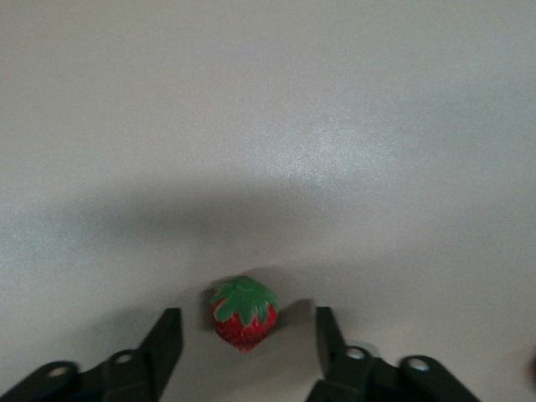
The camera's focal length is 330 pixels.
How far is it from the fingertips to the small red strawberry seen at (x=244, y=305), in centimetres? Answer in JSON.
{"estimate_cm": 2.2}
